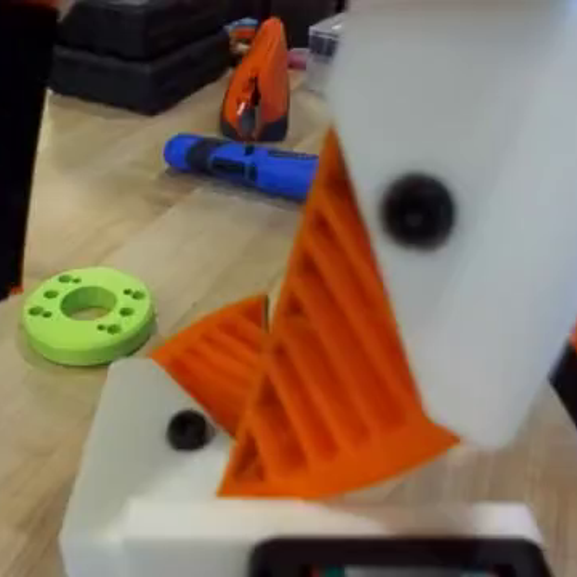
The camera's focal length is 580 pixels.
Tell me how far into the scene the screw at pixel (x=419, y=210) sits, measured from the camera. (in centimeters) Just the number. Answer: 8.7
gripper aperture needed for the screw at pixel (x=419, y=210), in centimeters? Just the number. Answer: 1.1
